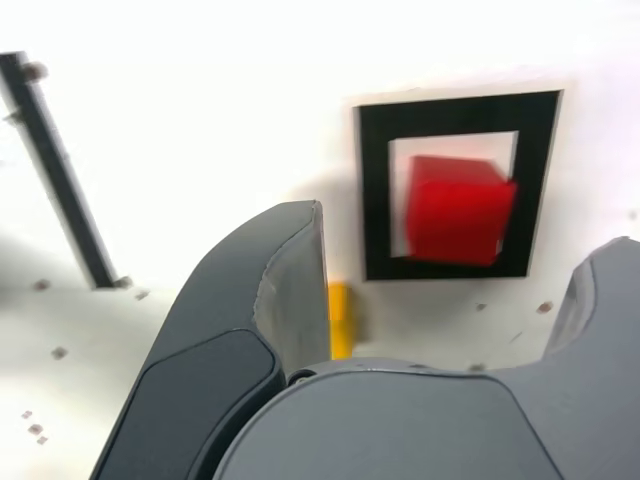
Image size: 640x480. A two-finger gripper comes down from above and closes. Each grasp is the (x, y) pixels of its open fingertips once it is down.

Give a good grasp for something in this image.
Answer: [[383, 234], [522, 166]]

